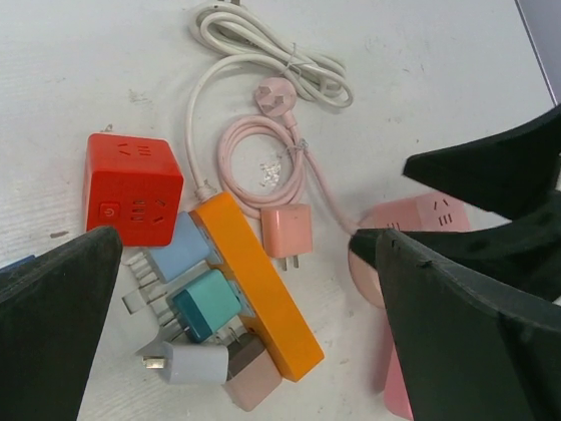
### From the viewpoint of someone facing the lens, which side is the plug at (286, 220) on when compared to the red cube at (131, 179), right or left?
Left

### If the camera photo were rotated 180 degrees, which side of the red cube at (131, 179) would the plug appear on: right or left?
Left

